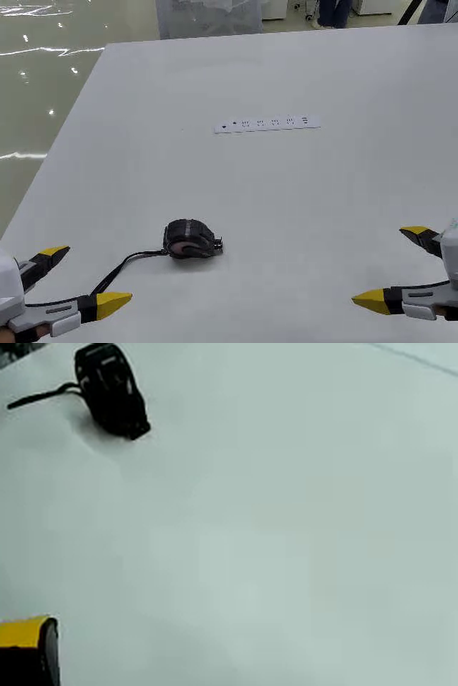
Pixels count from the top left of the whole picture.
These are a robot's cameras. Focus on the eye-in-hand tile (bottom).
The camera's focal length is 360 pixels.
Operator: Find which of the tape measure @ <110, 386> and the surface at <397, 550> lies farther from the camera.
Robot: The tape measure @ <110, 386>.
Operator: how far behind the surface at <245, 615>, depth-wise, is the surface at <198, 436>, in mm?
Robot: 121 mm.
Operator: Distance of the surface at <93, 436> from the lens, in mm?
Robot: 354 mm.
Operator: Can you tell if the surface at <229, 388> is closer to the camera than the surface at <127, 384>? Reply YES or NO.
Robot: NO.
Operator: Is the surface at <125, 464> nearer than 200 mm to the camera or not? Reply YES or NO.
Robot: NO.
